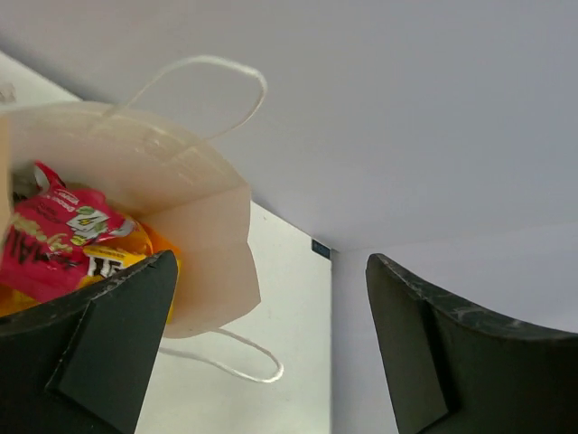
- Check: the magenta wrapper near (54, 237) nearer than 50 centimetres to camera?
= yes
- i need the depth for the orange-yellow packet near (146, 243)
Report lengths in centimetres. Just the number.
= 32.5
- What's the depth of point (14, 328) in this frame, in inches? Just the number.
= 2.7
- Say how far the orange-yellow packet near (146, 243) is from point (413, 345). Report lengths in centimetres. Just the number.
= 27.9
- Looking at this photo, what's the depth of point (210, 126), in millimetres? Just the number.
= 554
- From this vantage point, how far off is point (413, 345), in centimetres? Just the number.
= 9.6
